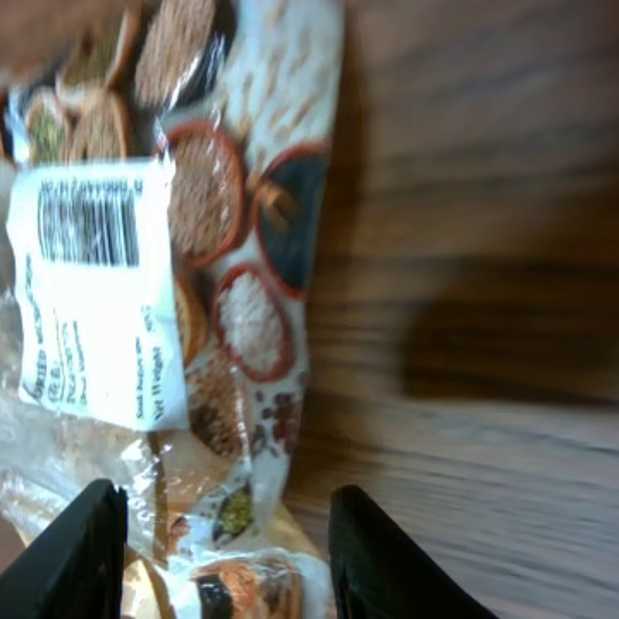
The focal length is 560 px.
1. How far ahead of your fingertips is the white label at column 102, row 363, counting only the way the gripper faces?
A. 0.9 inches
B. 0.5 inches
A. 0.9 inches
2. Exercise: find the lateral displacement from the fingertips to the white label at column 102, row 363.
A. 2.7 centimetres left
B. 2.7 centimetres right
A. 2.7 centimetres left
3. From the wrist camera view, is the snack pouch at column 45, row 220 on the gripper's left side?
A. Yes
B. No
A. Yes
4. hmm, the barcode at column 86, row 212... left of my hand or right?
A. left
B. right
A. left
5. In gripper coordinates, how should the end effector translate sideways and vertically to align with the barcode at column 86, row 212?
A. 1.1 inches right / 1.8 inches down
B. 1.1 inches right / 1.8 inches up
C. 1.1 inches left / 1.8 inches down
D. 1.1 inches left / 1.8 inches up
D. 1.1 inches left / 1.8 inches up
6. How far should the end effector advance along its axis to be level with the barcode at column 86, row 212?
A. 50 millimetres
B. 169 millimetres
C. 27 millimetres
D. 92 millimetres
C. 27 millimetres
